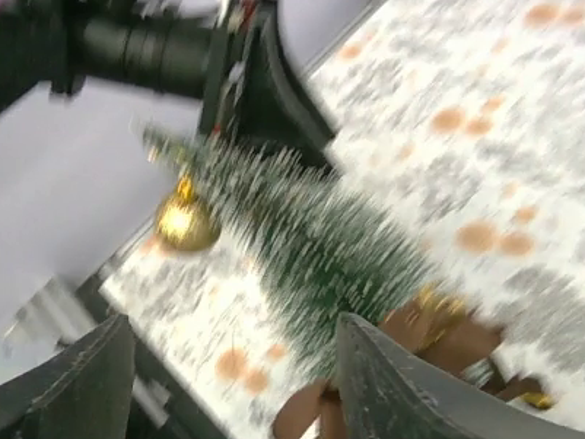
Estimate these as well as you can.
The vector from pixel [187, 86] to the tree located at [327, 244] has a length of 0.157 meters.
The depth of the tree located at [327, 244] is 0.286 meters.
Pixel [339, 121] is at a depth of 0.814 meters.
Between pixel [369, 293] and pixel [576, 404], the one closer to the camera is pixel [369, 293].
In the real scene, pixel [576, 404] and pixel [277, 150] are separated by 0.353 meters, point to point.
